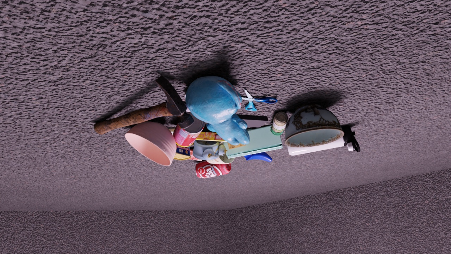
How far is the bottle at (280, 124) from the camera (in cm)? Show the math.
Edges: (282, 111), (276, 135)
Physical size ~ 7.2 cm
Size in pixels = sqrt((282 - 276)**2 + (135 - 111)**2) = 25 px
Focal length ~ 320 px
Depth = focal length * physical size / size in pixels = 320 * 7.2 / 25 = 92.2 cm
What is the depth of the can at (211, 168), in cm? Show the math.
Edges: (195, 170), (230, 170)
Physical size ~ 14.9 cm
Size in pixels = 230 - 195 = 35 px
Depth = focal length * physical size / size in pixels = 320 * 14.9 / 35 = 136.2 cm
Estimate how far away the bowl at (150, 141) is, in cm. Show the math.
Edges: (127, 131), (172, 161)
Physical size ~ 15.0 cm
Size in pixels = sqrt((172 - 127)**2 + (161 - 131)**2) = 54 px
Depth = focal length * physical size / size in pixels = 320 * 15.0 / 54 = 88.9 cm
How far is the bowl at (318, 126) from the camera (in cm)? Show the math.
Edges: (285, 131), (343, 132)
Physical size ~ 16.3 cm
Size in pixels = sqrt((343 - 285)**2 + (132 - 131)**2) = 58 px
Depth = focal length * physical size / size in pixels = 320 * 16.3 / 58 = 89.9 cm
